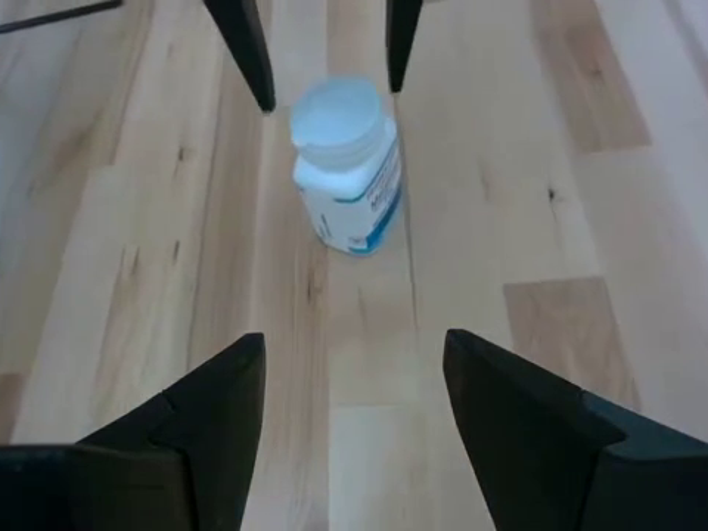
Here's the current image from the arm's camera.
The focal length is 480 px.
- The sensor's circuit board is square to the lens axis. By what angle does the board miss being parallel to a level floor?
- 29 deg
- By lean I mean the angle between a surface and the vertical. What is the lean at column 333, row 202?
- 3 deg
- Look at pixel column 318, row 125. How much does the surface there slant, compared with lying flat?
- 5 deg
